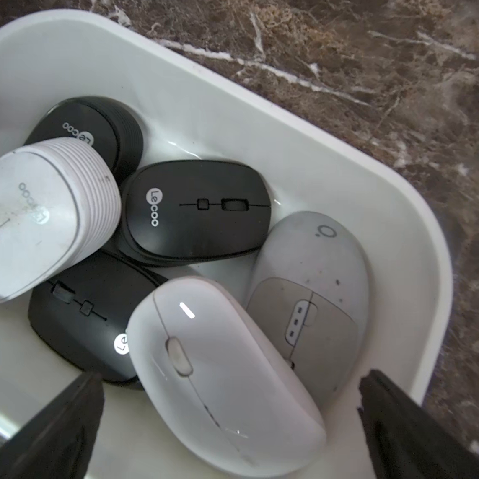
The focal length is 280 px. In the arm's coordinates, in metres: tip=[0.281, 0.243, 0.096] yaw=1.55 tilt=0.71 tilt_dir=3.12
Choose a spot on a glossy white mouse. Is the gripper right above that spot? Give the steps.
Glossy white mouse: at (209, 368)
Going straight down, the gripper lands at: (228, 374)
Gap right in the image ≈ -0.008 m
Gap up in the image ≈ 0.002 m
Image right, in the arm's axes = (cos(yaw), sin(yaw)) = (cos(1.55), sin(1.55)) = (0.021, 1.000)
Image up, in the arm's axes = (-sin(yaw), cos(yaw)) = (-1.000, 0.021)
Move = gap right × image right + gap up × image up = -0.008 × (0.021, 1.000) + 0.002 × (-1.000, 0.021) = (-0.002, -0.008) m
Goal = tip + move = (0.281, 0.243) + (-0.002, -0.008) = (0.279, 0.235) m
Distance to move = √((-0.002)² + (-0.008)²) = 0.008 m
Lined up (within 0.02 m)? 0.008 < 0.02, so yes
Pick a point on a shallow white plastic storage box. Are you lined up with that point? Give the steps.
Shallow white plastic storage box: at (71, 50)
Going straight down, the gripper lands at: (228, 374)
Gap right in the image ≈ -0.092 m
Gap up in the image ≈ 0.156 m
Image right, in the arm's axes = (cos(yaw), sin(yaw)) = (cos(1.55), sin(1.55)) = (0.021, 1.000)
Image up, in the arm's axes = (-sin(yaw), cos(yaw)) = (-1.000, 0.021)
Move = gap right × image right + gap up × image up = -0.092 × (0.021, 1.000) + 0.156 × (-1.000, 0.021) = (-0.158, -0.089) m
Goal = tip + move = (0.281, 0.243) + (-0.158, -0.089) = (0.123, 0.154) m
Distance to move = √((-0.158)² + (-0.089)²) = 0.181 m
Lined up (within 0.02 m)? 0.181 ≥ 0.02, so no
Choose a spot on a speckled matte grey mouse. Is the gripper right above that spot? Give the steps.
Speckled matte grey mouse: at (310, 280)
Going straight down, the gripper lands at: (228, 374)
Gap right in the image ≈ 0.041 m
Gap up in the image ≈ 0.038 m
Image right, in the arm's axes = (cos(yaw), sin(yaw)) = (cos(1.55), sin(1.55)) = (0.021, 1.000)
Image up, in the arm's axes = (-sin(yaw), cos(yaw)) = (-1.000, 0.021)
Move = gap right × image right + gap up × image up = 0.041 × (0.021, 1.000) + 0.038 × (-1.000, 0.021) = (-0.037, 0.042) m
Goal = tip + move = (0.281, 0.243) + (-0.037, 0.042) = (0.244, 0.285) m
Distance to move = √((-0.037)² + 0.042²) = 0.056 m
Lined up (within 0.02 m)? 0.056 ≥ 0.02, so no
